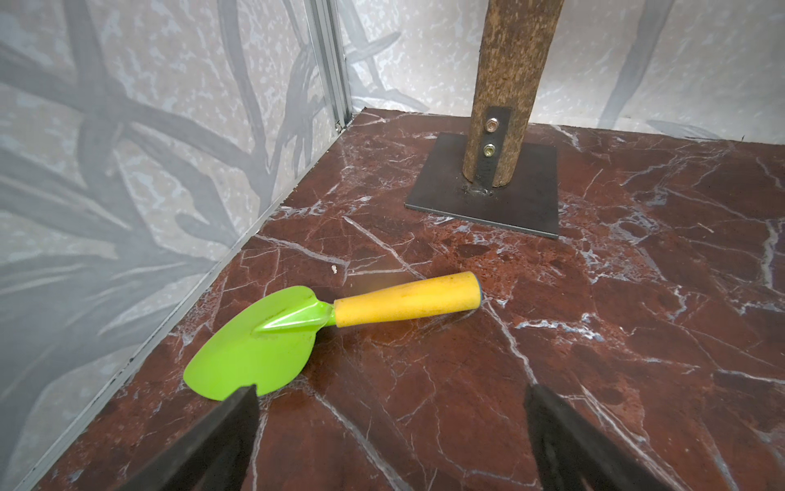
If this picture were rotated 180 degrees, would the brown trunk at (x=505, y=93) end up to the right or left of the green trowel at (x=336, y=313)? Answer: left
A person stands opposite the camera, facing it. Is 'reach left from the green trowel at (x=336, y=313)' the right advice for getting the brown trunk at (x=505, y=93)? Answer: yes
